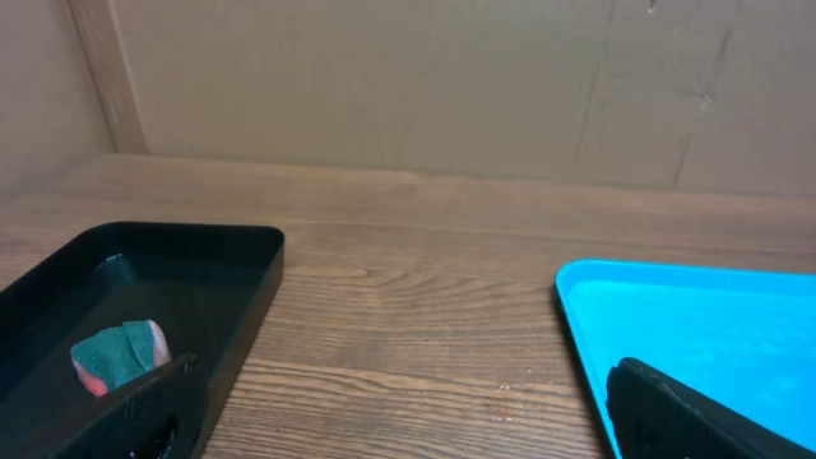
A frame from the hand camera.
Operator: Where does the black tray at <193, 276> sit laterally compared with the fingertips in cm?
Robot: It's 20.1 centimetres left.
Operator: Gripper needs to go left or right to reach the teal tray at <714, 333>?
Robot: That's right.
Operator: What's the lateral misalignment of the sponge at <119, 355> relative to the jaws in cm?
Robot: Approximately 18.7 centimetres left.
